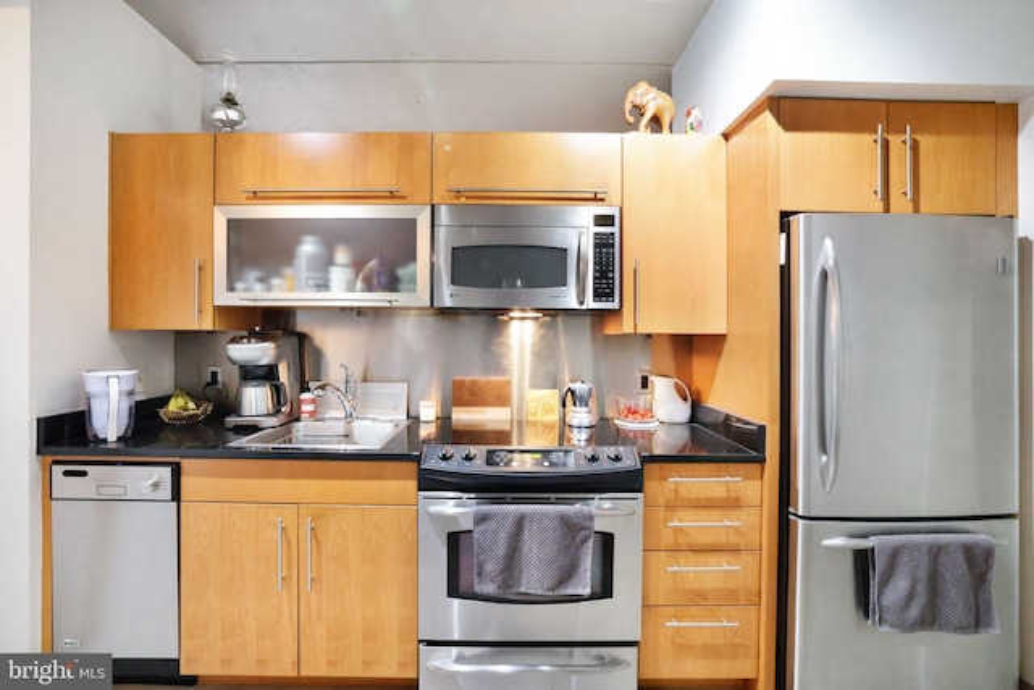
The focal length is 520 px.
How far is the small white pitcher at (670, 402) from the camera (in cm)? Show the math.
Edges: (670, 376), (670, 424)
Actual size ≈ 21.8 cm
Size in the image = 424 − 376 = 48 px
Distance from the camera = focal length × actual size ÷ size in the image = 520 × 21.8 ÷ 48 = 236.2 cm
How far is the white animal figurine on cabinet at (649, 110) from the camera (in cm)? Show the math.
Edges: (644, 81), (644, 132)
Actual size ≈ 22.2 cm
Size in the image = 132 − 81 = 51 px
Distance from the camera = focal length × actual size ÷ size in the image = 520 × 22.2 ÷ 51 = 226.4 cm
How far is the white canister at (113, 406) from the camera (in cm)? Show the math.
Edges: (110, 370), (110, 442)
Actual size ≈ 26.8 cm
Size in the image = 442 − 370 = 72 px
Distance from the camera = focal length × actual size ÷ size in the image = 520 × 26.8 ÷ 72 = 193.6 cm
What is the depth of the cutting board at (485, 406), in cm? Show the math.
Edges: (451, 402), (512, 402)
Actual size ≈ 29.4 cm
Size in the image = 512 − 451 = 61 px
Distance from the camera = focal length × actual size ÷ size in the image = 520 × 29.4 ÷ 61 = 250.6 cm
